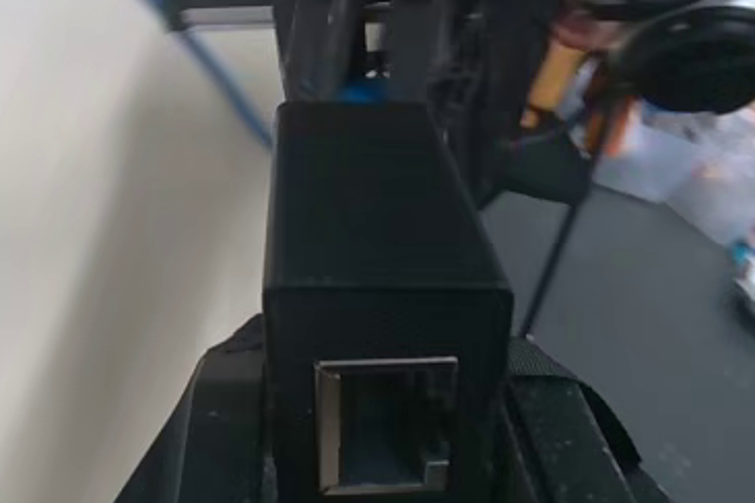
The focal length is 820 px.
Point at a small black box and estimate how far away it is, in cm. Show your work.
Location: (378, 400)
Opposite edges: (269, 418), (491, 418)
Size in the image = 491 - 269 = 222 px
Real size: about 1.9 cm
Distance from the camera = focal length * real size / size in the image = 820 * 1.9 / 222 = 7.0 cm
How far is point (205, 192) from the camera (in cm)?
30.3
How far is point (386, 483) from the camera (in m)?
0.073
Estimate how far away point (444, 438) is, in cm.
7.2
